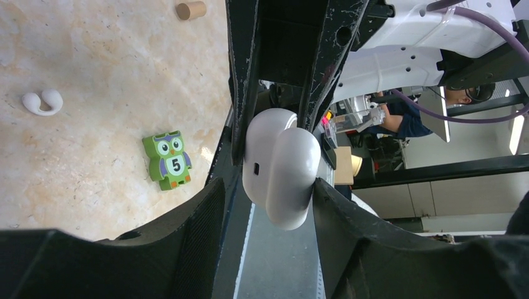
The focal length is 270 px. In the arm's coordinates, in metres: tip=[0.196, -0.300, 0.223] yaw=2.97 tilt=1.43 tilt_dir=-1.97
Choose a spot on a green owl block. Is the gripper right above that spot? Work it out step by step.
Green owl block: at (169, 164)
Spot straight below the gripper: (265, 185)
Offset right in the image ≈ 0.077 m (measured in the arm's xy plane; from this camera angle, the point appears left of the landing spot)
Offset up in the image ≈ 0.077 m
Image right, in the arm's axes = (cos(yaw), sin(yaw)) = (cos(2.97), sin(2.97)) = (-0.985, 0.171)
Image up, in the arm's axes = (-sin(yaw), cos(yaw)) = (-0.171, -0.985)
Move = offset right × image right + offset up × image up = 0.077 × (-0.985, 0.171) + 0.077 × (-0.171, -0.985) = (-0.089, -0.063) m
Target = tip + move = (0.196, -0.300) + (-0.089, -0.063) = (0.107, -0.363) m
Length of the move = √((-0.089)² + (-0.063)²) = 0.109 m
Lined up (within 0.02 m)? 0.109 ≥ 0.02, so no
